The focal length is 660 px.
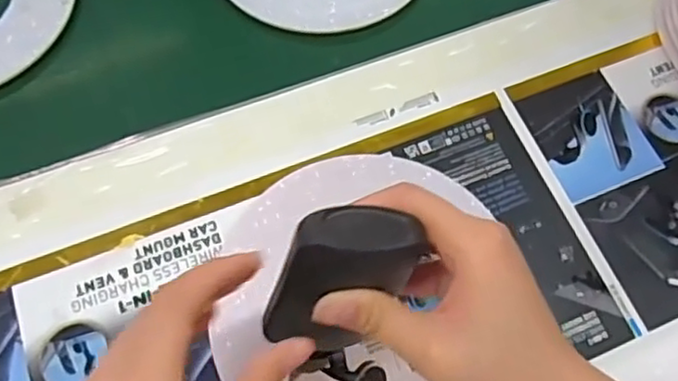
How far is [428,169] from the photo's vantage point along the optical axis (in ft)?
1.495

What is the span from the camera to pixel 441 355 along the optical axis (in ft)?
0.909

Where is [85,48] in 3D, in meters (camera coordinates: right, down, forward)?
(-0.195, -0.111, 0.514)

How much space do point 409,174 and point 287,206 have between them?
0.087 m

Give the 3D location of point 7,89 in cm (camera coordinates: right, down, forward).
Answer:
(-24.8, -7.8, 50.6)

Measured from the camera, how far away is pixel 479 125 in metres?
0.492

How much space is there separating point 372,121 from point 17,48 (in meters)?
0.279

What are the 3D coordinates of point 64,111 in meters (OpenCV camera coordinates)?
(-0.203, -0.060, 0.498)

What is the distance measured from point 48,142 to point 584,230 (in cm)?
39.1

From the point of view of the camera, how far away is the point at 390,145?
0.483 meters

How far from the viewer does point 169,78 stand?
51.5cm

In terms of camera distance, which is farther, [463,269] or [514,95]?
[514,95]

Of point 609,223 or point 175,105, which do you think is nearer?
point 609,223

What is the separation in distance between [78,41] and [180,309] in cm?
33.3

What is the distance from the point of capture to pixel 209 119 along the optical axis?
0.491m

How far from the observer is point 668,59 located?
50.7 centimetres

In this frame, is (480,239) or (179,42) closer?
(480,239)

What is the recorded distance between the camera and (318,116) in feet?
1.616

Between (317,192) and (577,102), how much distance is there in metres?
0.215

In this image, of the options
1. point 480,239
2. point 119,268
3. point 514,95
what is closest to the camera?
point 480,239

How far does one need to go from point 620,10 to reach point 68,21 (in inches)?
17.58

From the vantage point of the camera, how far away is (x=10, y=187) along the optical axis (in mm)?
467

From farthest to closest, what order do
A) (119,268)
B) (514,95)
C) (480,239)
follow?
(514,95), (119,268), (480,239)
